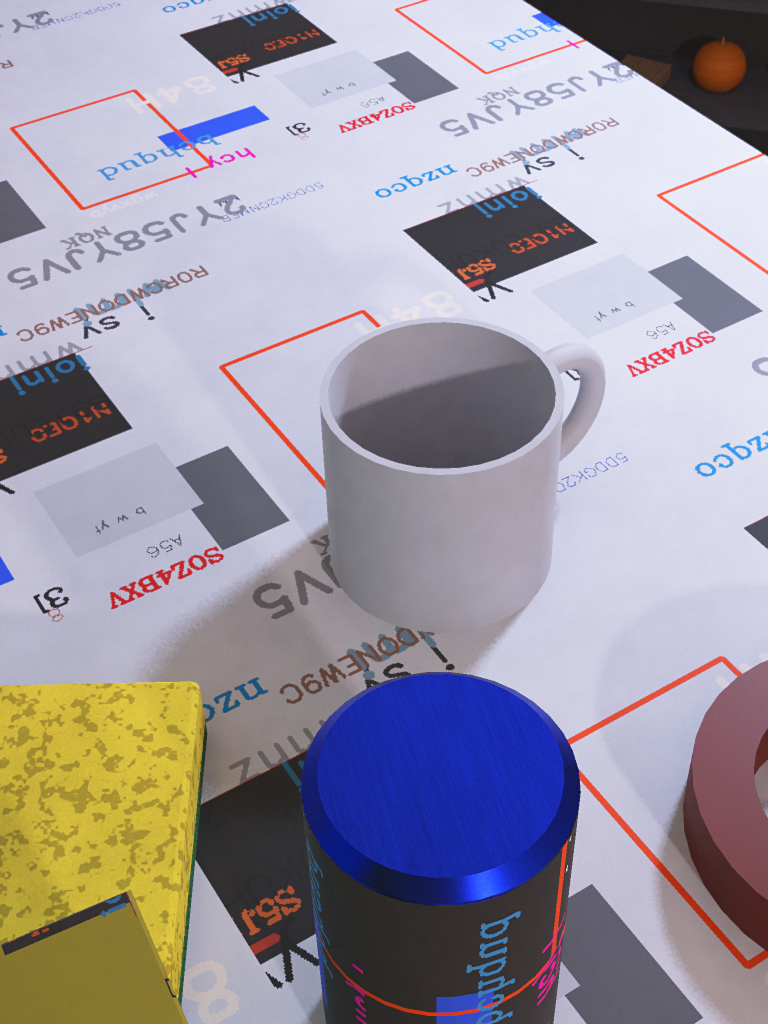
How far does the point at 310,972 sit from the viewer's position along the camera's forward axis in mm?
446

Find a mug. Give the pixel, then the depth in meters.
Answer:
(442, 418), 0.577 meters

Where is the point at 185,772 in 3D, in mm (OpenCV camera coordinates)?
(-62, 82, 467)

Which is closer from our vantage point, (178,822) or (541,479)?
(178,822)

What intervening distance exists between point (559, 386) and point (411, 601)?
0.092 m

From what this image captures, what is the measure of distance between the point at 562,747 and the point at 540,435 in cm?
16.6

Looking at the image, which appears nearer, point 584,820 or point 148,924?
point 148,924

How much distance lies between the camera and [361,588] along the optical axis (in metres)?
0.542

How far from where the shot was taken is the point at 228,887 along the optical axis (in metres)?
0.468

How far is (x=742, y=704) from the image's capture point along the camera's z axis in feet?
1.589

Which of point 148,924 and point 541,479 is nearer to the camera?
point 148,924

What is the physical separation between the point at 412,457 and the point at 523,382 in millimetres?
65

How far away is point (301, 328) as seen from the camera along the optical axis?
0.672m

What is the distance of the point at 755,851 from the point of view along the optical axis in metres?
0.445

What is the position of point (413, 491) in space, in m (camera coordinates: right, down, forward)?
(0.010, -0.007, 0.493)

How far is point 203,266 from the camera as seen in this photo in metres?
0.708

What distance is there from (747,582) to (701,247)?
0.218 meters

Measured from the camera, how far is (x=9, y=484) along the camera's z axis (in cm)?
60.3
